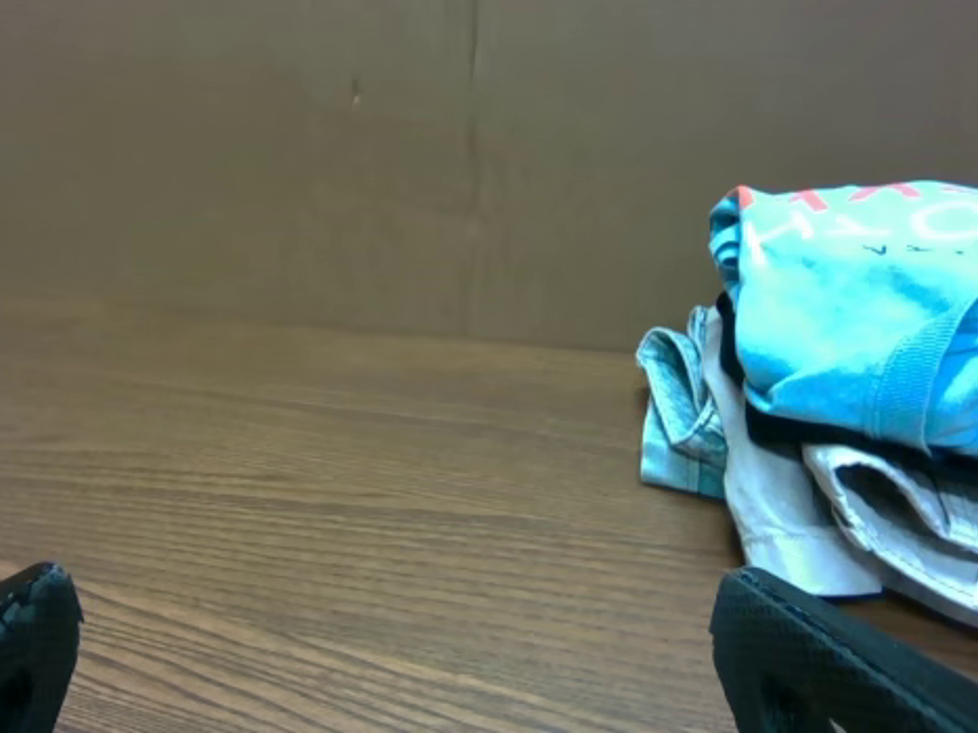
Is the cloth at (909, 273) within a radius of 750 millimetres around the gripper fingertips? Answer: yes
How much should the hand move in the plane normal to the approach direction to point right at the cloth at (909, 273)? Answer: 232 millimetres right, 22 millimetres down
